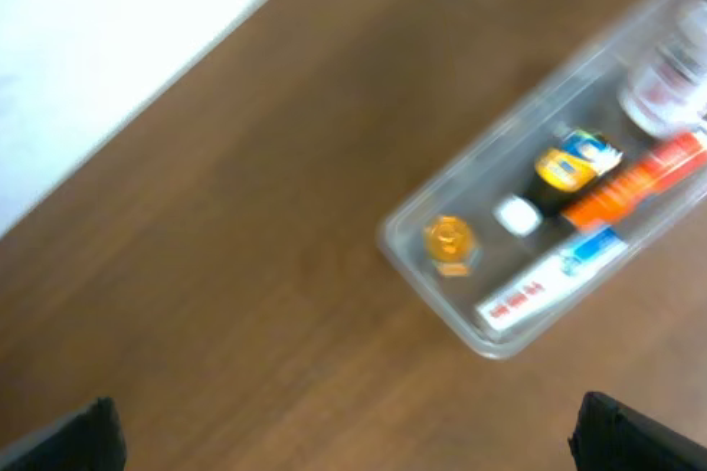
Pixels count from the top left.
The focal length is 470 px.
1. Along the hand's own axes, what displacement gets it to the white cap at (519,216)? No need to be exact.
Measured from the fingertips in the gripper's own frame, the white cap at (519,216) lies 0.14 meters to the right, 0.08 meters down and 0.31 meters forward.
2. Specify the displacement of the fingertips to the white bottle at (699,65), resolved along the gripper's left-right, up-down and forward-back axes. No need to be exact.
Approximately 0.26 meters to the right, 0.05 meters up and 0.31 meters forward.
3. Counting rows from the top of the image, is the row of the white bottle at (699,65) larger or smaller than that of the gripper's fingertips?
The row number is smaller for the white bottle at (699,65).
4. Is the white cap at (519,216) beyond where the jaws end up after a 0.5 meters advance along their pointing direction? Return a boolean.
false
